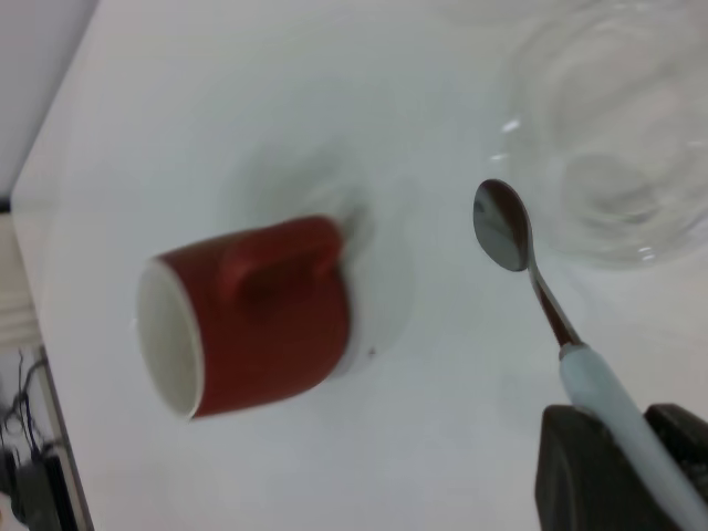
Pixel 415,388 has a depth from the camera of 33 cm.
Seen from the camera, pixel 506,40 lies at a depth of 26 cm.
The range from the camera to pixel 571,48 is 24 cm.
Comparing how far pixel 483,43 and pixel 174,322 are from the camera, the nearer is pixel 483,43.
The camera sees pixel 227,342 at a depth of 31 cm.
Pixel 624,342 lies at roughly 24 cm from the camera.
